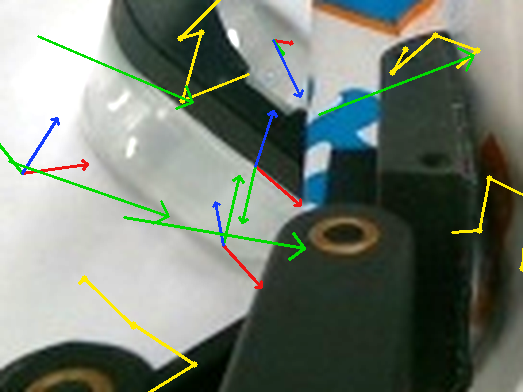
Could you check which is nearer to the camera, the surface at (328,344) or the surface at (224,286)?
the surface at (328,344)

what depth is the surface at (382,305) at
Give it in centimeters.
6.6 centimeters

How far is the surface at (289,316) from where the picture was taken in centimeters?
6.6 centimeters

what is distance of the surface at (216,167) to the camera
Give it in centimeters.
18.2 centimeters

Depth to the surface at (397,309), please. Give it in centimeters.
6.6 centimeters

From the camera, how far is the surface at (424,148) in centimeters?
8.2 centimeters

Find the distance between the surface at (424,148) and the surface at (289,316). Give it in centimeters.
2.6 centimeters

